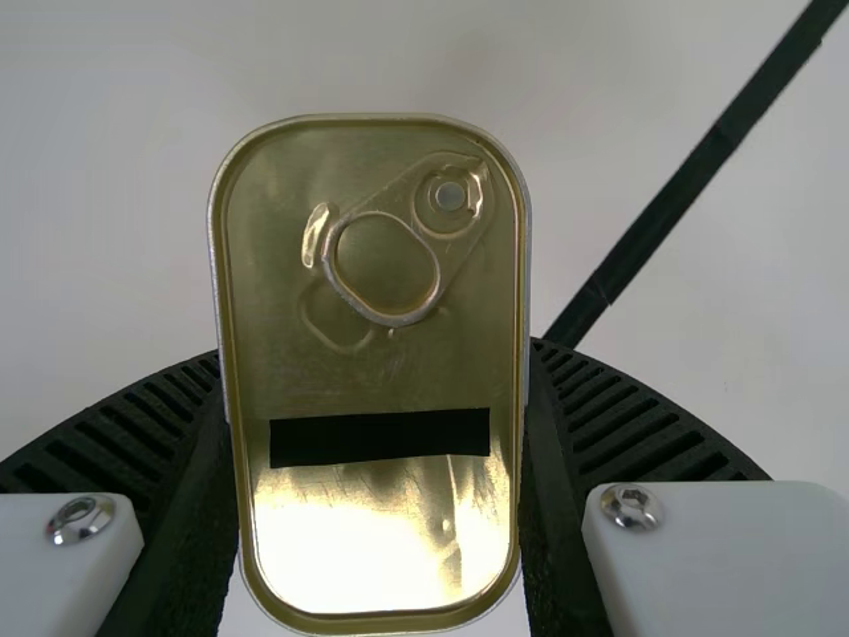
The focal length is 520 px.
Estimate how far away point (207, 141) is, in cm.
23.0
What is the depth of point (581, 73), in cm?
25.4
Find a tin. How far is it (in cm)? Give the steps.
Position in the image: (380, 503)
Opposite edges: (222, 375), (527, 375)
Apparent size = 527 - 222 = 305 px
Real size ≈ 5.5 cm
Distance from the camera = focal length · real size / apparent size = 520 · 5.5 / 305 = 9.4 cm
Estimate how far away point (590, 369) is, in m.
0.103
